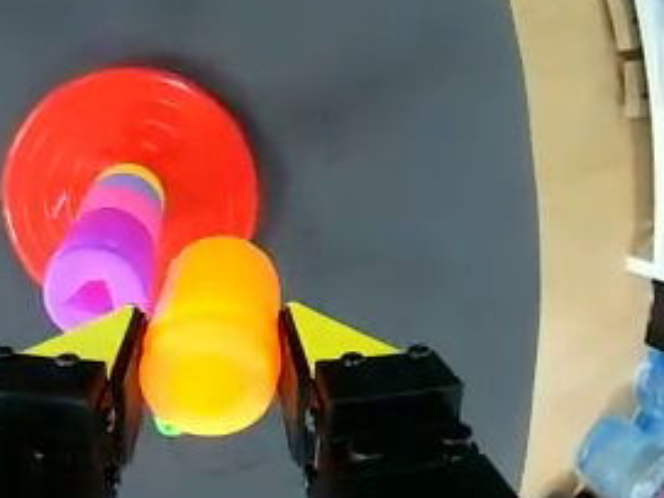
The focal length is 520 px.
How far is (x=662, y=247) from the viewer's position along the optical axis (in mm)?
1406

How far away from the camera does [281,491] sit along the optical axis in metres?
0.423

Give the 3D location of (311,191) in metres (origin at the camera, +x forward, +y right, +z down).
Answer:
(0.362, -0.015, -0.040)

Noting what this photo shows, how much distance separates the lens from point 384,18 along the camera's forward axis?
1.140ft

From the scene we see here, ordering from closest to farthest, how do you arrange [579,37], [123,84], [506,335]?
[123,84]
[506,335]
[579,37]

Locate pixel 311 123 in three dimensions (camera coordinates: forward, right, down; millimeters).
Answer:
(350, -14, -87)

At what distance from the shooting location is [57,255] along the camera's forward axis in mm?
136

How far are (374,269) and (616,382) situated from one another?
1722 millimetres

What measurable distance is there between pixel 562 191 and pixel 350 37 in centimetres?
120.6

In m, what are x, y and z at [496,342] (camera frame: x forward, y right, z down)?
(0.450, 0.150, 0.090)

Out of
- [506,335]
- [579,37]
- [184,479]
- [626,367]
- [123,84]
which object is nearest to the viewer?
[123,84]

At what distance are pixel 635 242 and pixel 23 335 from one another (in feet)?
5.632

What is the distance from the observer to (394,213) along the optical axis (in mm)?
386

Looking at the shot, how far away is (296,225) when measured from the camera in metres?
0.365

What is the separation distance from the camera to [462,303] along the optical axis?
0.426 metres

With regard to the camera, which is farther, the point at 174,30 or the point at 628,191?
the point at 628,191

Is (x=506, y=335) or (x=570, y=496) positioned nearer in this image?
(x=506, y=335)

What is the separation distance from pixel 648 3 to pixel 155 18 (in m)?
1.462

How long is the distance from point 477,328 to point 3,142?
1.309ft

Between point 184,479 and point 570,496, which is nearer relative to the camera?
point 184,479

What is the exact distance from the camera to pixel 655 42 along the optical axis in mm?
1208

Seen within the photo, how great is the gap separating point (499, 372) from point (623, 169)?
1270 mm

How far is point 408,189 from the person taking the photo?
1.263 ft
